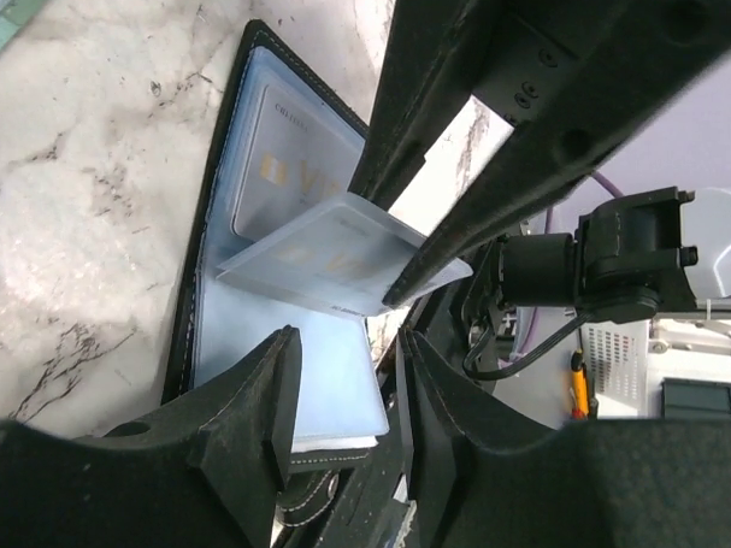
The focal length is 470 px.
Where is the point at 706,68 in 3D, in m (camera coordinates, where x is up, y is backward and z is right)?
(0.037, -0.084, 0.061)

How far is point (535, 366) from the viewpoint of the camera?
54.6 cm

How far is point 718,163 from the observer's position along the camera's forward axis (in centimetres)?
56.0

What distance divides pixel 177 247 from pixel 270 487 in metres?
0.08

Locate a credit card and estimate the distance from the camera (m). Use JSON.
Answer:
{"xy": [329, 258], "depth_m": 0.163}

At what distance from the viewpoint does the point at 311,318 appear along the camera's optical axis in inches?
7.55

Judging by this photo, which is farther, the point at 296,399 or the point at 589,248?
the point at 589,248

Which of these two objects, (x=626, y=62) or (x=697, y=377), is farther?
(x=697, y=377)

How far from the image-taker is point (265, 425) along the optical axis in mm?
111

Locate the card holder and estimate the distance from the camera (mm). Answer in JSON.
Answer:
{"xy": [240, 336], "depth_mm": 161}

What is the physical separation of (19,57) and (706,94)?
644mm

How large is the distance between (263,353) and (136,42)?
0.10 m

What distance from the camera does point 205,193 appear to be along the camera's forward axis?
157 millimetres

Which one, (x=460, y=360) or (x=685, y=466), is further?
(x=460, y=360)

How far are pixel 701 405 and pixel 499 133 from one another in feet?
8.37

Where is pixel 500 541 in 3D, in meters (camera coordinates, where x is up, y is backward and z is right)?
(-0.032, -0.056, 0.016)

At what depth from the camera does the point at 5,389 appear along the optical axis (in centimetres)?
10.9

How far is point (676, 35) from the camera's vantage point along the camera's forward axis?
84mm

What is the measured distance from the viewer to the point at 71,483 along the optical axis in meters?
0.04
